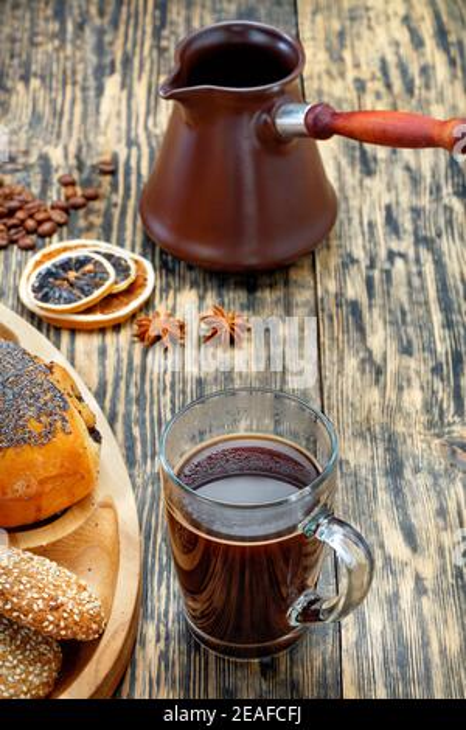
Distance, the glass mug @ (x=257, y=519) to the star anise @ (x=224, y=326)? ~0.239 m
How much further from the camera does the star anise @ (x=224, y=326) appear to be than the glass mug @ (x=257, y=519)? ~0.222 m
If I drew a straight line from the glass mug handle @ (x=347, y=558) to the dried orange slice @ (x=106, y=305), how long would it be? ~0.291 m
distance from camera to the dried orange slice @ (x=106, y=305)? ~1.006 m
